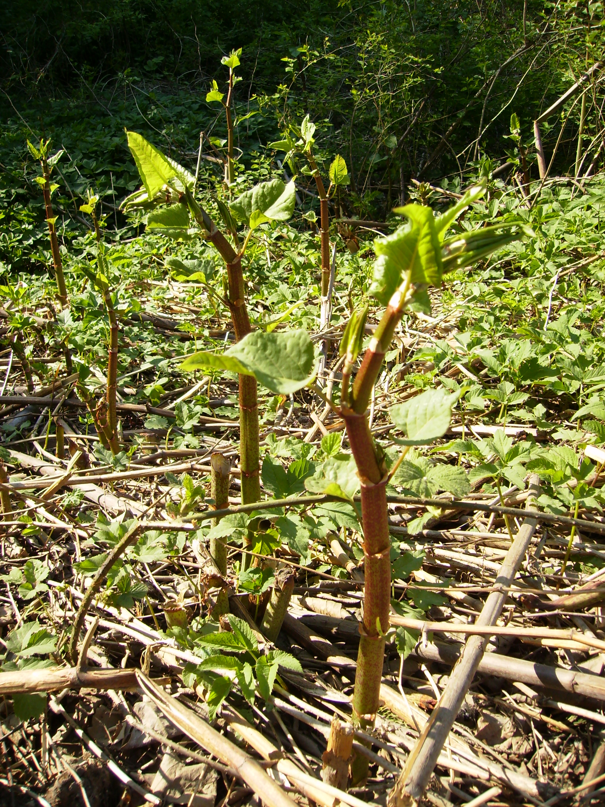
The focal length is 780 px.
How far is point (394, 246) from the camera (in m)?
0.558
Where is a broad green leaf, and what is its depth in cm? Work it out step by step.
Location: (266, 359)
Edge pixels: (186, 359), (314, 361)
Apparent span = sqrt((314 - 186)**2 + (361 - 359)**2) = 128 px
Actual span ~ 9.7 cm
Depth = focal length * actual span / apparent span = 780 * 9.7 / 128 = 59.1 cm
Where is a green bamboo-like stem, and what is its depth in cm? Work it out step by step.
Location: (373, 527)
Edge pixels: (365, 777), (406, 277)
Apparent span = sqrt((406 - 365)**2 + (777 - 277)**2) = 502 px
Actual span ~ 43.1 cm
Depth = focal length * actual span / apparent span = 780 * 43.1 / 502 = 67.0 cm
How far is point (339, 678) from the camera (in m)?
0.950
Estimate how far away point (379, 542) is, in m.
0.679
